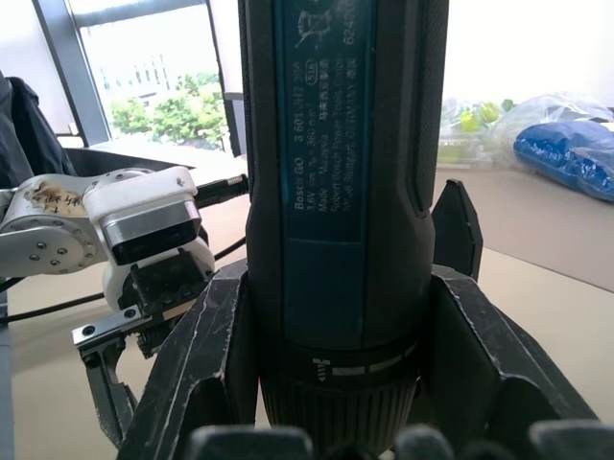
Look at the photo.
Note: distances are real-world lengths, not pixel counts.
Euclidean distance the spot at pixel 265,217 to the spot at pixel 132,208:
4.5 inches
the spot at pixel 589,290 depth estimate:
11.2 inches
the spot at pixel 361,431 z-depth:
3.0 inches
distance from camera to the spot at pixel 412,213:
2.5 inches
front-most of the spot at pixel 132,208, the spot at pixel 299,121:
The spot at pixel 299,121
